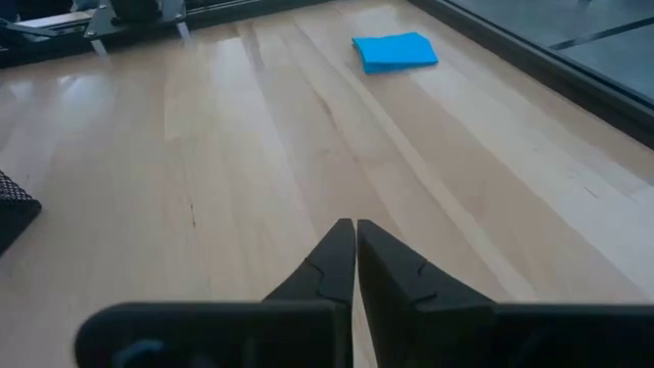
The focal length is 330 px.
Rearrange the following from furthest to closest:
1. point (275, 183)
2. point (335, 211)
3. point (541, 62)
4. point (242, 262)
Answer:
point (541, 62), point (275, 183), point (335, 211), point (242, 262)

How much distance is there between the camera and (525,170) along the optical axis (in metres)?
0.229

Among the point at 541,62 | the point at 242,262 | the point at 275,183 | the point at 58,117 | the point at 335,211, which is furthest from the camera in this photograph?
the point at 58,117

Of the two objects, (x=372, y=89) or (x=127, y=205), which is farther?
(x=372, y=89)

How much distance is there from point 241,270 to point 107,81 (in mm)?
314

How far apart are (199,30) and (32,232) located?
334 millimetres

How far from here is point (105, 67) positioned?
39.7 centimetres

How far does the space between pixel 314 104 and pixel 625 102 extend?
239 mm

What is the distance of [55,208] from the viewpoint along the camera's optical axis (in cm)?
24.3

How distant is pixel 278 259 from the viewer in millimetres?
197

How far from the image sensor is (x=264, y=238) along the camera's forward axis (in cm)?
20.8

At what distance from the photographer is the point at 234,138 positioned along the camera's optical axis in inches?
11.09

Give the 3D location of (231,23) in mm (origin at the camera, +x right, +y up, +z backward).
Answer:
(-132, 223, -463)

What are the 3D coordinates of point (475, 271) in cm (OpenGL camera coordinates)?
(8.1, -4.8, -18.1)

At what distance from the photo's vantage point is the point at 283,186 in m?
0.239

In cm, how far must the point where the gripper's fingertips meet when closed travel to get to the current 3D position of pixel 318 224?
10.5

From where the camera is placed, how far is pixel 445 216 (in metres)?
0.208

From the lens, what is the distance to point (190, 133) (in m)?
0.293

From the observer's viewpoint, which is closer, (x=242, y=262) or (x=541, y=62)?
(x=242, y=262)

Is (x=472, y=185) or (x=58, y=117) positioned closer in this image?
(x=472, y=185)

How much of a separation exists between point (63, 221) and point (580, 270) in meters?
0.325

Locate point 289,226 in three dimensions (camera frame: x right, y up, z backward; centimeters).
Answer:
(-2.3, -2.7, -21.3)

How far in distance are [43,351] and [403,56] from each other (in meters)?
0.353

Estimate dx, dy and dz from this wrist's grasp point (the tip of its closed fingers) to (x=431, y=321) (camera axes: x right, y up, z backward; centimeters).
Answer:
(0.7, -0.4, 5.5)

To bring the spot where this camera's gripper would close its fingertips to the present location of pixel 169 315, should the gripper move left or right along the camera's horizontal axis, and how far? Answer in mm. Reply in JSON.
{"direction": "left", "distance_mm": 27}

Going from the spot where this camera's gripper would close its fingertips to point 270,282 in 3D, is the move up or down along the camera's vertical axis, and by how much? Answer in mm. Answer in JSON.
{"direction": "down", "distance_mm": 37}

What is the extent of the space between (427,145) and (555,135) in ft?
0.314
